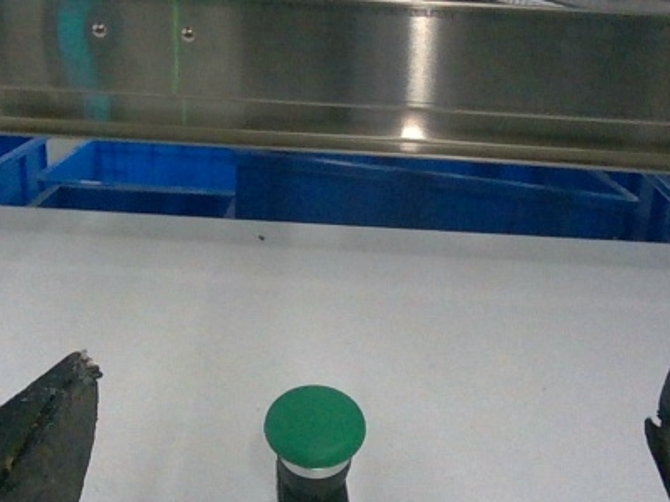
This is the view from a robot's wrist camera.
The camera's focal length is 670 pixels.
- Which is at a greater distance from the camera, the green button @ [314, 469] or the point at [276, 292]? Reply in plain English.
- Between the point at [276, 292] and the green button @ [314, 469], the one that lies farther from the camera is the point at [276, 292].
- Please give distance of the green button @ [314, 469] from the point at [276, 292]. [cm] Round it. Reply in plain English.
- Measured in 3D, the distance from the green button @ [314, 469] to the point at [276, 292] is 21 centimeters.
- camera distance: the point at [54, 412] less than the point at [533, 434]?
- Yep
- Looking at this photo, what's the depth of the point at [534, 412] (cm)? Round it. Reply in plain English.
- Judging by eye, the point at [534, 412] is 37 centimeters from the camera.
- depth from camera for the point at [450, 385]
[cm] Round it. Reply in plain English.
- The depth at the point at [450, 385] is 38 centimeters.
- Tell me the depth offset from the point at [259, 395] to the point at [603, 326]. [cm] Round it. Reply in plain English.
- From the camera, the point at [603, 326] is more distant than the point at [259, 395] by 7 centimeters.
